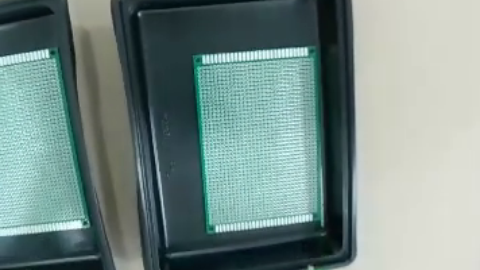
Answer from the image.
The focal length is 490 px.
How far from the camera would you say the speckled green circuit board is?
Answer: around 314 mm
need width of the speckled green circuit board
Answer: around 83 mm
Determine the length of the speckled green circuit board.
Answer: around 120 mm
